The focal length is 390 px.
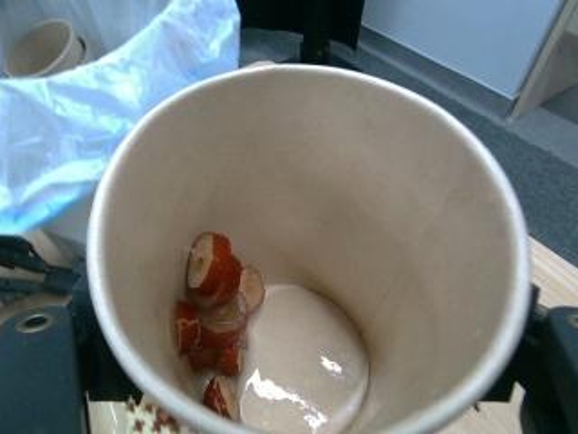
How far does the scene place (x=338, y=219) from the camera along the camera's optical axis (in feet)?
0.46

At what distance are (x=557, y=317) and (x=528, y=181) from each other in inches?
56.37

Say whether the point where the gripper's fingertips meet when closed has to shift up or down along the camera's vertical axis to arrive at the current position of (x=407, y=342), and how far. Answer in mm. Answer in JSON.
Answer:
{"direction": "down", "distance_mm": 28}

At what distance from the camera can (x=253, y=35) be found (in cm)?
193.9

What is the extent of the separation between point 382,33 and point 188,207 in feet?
6.28

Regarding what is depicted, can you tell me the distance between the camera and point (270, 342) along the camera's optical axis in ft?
0.49

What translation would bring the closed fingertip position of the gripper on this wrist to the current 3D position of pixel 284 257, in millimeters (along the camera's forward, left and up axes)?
(53, 0, -11)

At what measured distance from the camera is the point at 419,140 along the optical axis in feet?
0.31

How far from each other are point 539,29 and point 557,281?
1223 millimetres

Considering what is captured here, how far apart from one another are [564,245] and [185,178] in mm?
1321

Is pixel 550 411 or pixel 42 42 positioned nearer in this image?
pixel 550 411

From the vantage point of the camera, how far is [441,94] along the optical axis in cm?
161.4

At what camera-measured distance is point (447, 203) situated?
3.64 inches

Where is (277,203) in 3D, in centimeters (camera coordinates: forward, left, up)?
(14.3, 0.5, 0.5)

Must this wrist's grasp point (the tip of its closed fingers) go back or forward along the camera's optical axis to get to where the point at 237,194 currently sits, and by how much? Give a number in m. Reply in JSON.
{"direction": "forward", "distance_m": 0.019}

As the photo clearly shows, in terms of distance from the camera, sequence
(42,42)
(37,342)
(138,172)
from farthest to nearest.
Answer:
1. (42,42)
2. (138,172)
3. (37,342)

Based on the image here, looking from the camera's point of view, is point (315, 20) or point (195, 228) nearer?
point (195, 228)

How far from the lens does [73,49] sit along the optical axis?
1.031ft

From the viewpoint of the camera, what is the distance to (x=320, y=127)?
0.11m

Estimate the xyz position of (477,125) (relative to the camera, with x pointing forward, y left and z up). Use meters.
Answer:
(1.490, -0.680, 0.332)

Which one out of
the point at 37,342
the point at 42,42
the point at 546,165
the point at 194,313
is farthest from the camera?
the point at 546,165

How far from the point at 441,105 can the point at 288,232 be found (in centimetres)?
159.5

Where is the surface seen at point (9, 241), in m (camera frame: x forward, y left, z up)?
(0.330, 0.251, -0.022)

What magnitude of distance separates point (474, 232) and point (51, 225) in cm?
35.0

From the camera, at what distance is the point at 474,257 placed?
0.275ft

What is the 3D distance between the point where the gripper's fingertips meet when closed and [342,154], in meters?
0.03

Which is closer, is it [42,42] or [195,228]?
[195,228]
